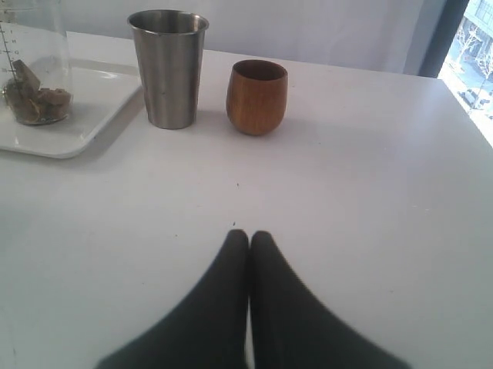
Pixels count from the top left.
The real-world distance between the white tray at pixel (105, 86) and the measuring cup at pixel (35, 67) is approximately 146 mm.
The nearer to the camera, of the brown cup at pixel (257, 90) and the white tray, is the brown cup.
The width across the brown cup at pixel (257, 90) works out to 73 mm.
